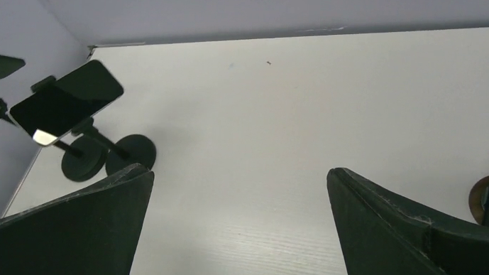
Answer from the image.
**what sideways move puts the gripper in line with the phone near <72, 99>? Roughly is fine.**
left 0.25 m

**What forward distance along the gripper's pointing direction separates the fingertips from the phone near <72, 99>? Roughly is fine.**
0.24 m

